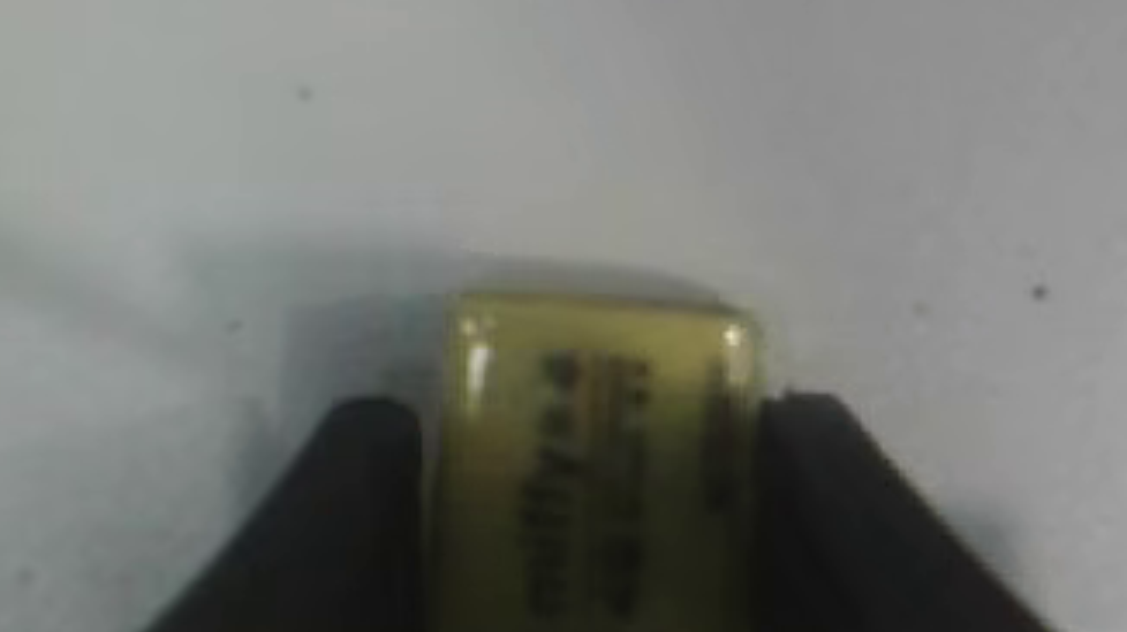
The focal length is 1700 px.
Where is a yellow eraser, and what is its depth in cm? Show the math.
Location: (596, 447)
Opposite edges: (431, 534), (742, 551)
Apparent size = √((742 - 431)² + (551 - 534)²) = 311 px
True size ≈ 2.1 cm
Distance from the camera = focal length × true size / apparent size = 1700 × 2.1 / 311 = 11.5 cm
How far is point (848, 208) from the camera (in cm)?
12.7
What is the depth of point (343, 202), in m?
0.127
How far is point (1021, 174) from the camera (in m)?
0.127
